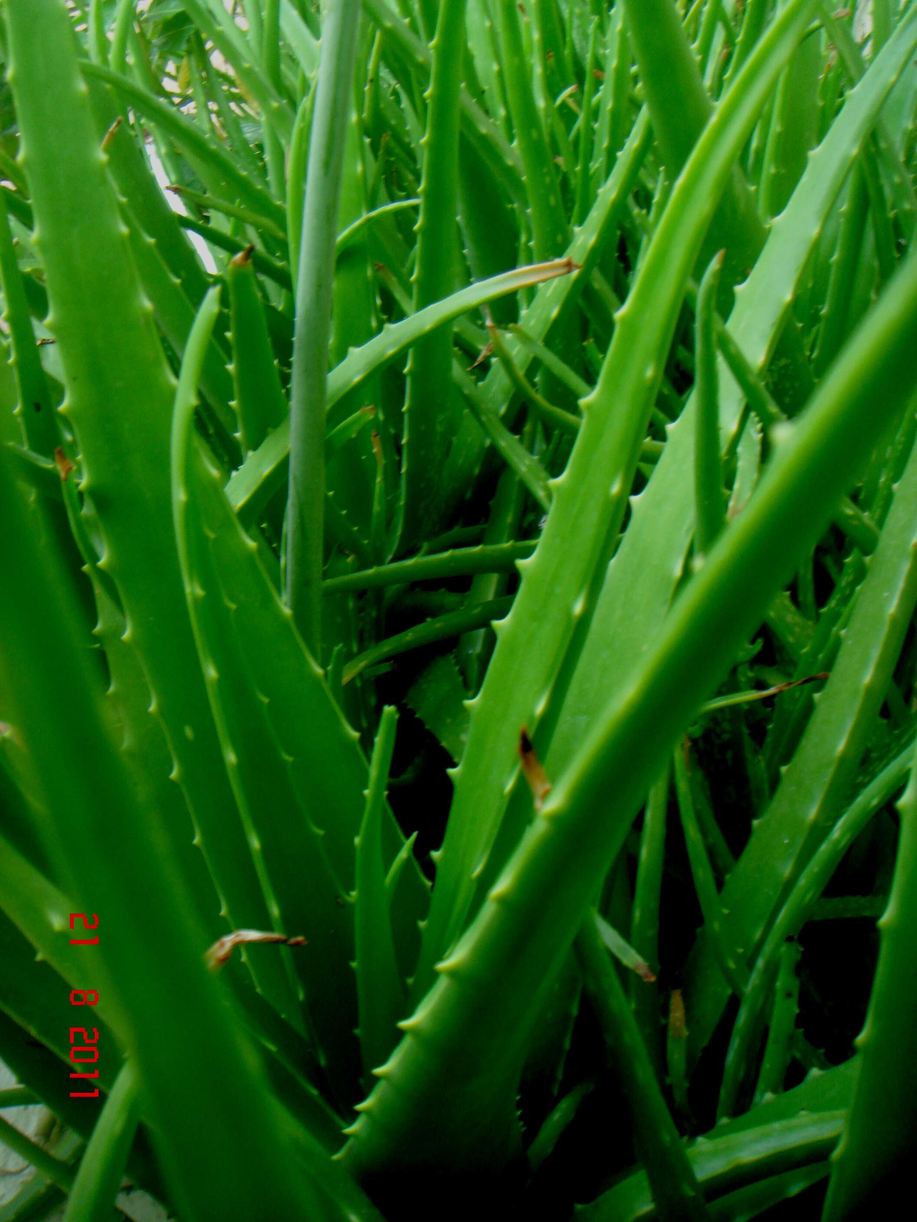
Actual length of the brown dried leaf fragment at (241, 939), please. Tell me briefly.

around 4.5 cm

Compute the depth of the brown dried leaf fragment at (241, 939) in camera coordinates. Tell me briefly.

Around 43.1 cm.

